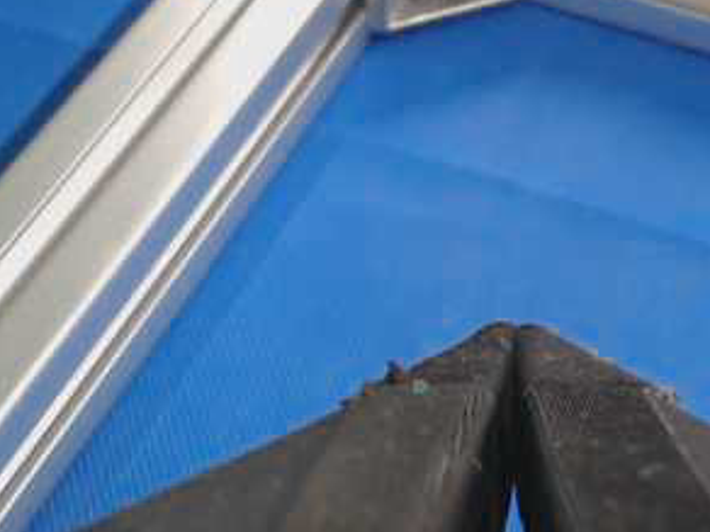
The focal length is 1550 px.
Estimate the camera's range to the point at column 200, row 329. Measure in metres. Depth: 0.283 m.
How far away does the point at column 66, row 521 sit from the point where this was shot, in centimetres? I'd say 25.7 cm.
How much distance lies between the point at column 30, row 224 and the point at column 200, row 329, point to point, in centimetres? That's roughly 3.6 cm.
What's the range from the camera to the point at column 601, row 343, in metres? Roughly 0.281 m.
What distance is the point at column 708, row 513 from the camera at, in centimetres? Around 8.4 cm.
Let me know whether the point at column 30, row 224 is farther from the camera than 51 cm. no
